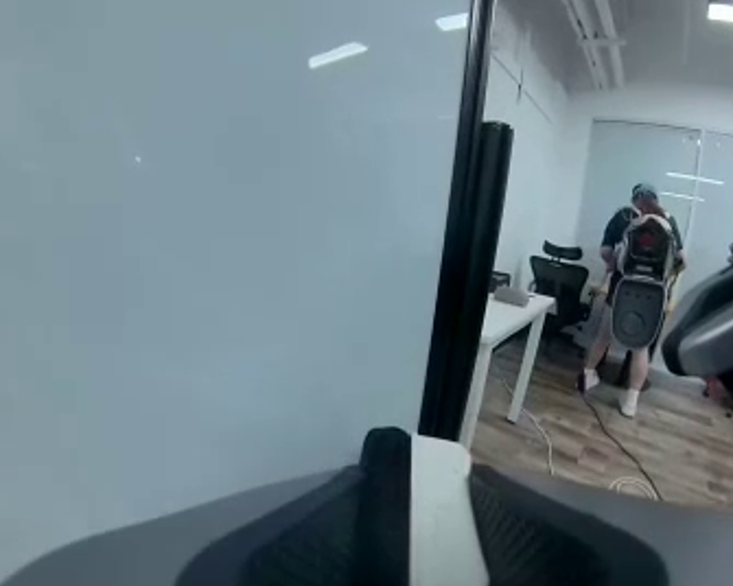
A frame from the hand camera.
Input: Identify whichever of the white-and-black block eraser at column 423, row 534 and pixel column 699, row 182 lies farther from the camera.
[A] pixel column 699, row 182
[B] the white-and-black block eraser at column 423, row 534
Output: [A] pixel column 699, row 182
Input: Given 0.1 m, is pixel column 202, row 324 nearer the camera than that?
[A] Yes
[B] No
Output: [A] Yes
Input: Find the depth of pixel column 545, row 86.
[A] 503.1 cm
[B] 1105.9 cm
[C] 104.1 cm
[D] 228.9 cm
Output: [D] 228.9 cm
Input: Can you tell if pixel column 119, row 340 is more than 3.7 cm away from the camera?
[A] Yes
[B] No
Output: [A] Yes
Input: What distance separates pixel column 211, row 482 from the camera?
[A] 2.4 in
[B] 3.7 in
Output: [B] 3.7 in
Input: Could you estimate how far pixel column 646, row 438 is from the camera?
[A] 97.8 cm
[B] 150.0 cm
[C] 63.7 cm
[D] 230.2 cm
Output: [B] 150.0 cm
